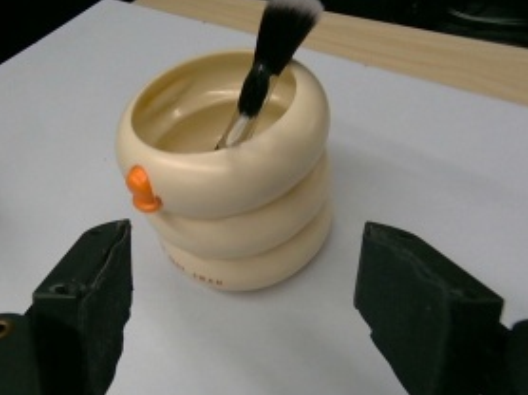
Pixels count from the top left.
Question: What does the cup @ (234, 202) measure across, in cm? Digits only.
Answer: 9.8

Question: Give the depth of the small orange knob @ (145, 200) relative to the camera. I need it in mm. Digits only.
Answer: 181

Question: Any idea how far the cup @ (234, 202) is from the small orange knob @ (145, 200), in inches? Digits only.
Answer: 1.6

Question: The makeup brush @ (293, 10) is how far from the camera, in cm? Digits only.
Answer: 17.3

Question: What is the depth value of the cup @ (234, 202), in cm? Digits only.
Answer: 17.3

